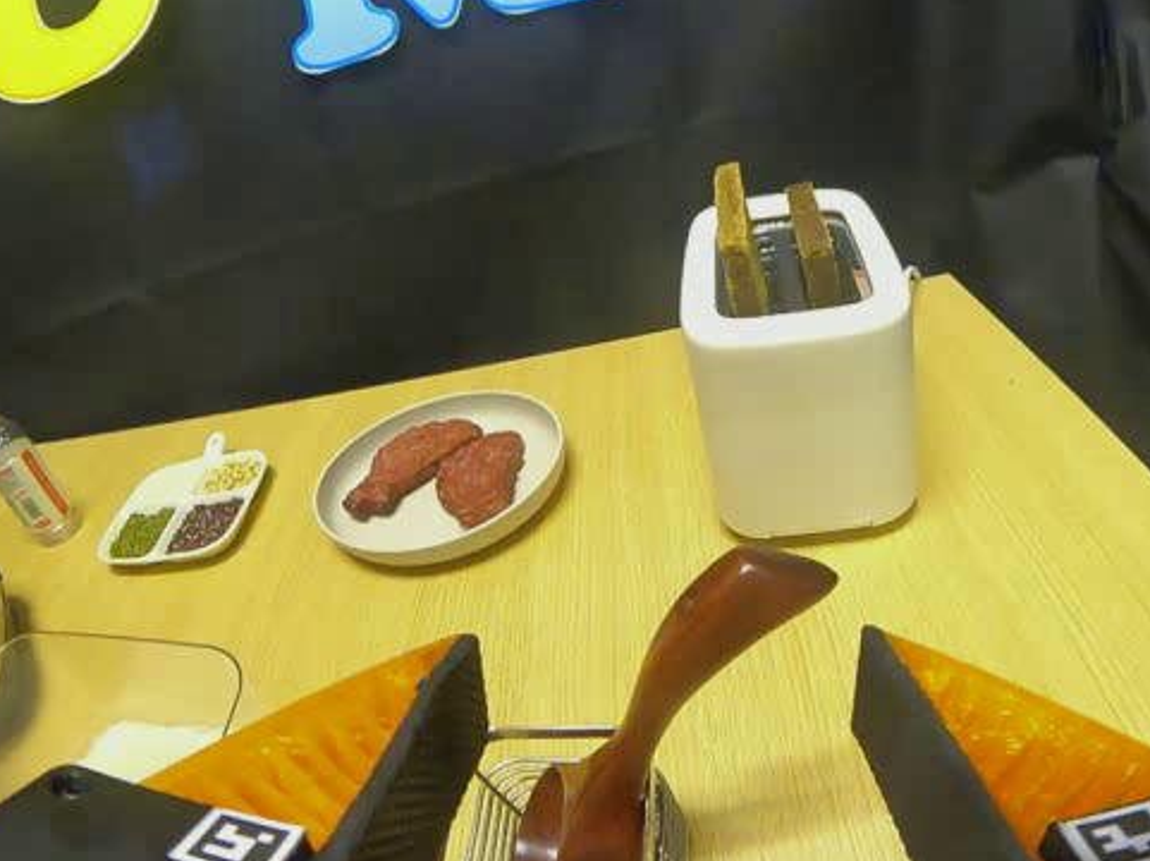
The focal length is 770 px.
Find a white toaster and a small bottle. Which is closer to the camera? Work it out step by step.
White toaster: at (806, 371), depth: about 38.4 cm
Small bottle: at (29, 491), depth: about 54.4 cm
Comparison: 38.4 < 54.4
Closer: white toaster
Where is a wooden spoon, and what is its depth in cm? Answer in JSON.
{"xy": [582, 814], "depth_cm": 19.3}
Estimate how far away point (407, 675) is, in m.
0.118
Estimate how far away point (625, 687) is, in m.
0.358
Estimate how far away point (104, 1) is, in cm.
62.8
